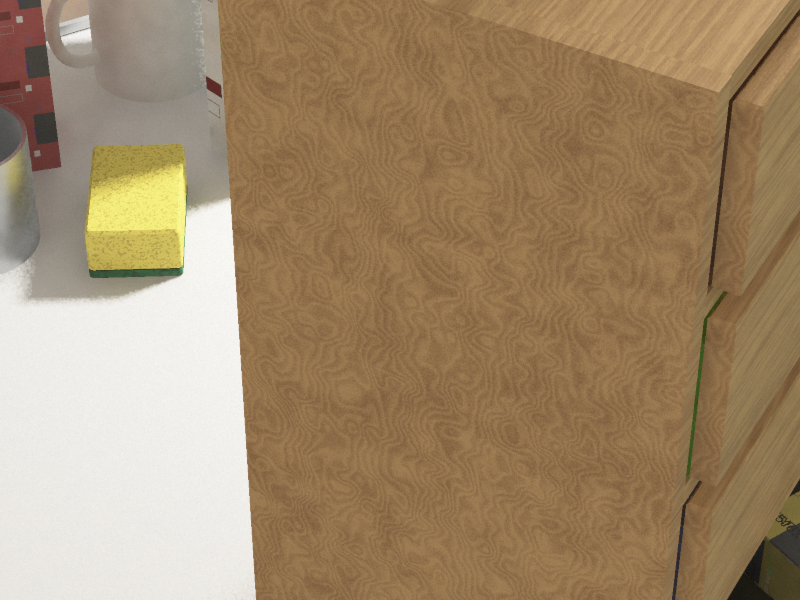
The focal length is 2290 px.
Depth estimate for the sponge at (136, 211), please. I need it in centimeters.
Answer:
152.2 cm.
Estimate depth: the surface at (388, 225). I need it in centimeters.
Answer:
91.6 cm.
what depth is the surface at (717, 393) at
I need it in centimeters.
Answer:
90.3 cm.
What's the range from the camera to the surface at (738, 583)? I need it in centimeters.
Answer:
116.9 cm.
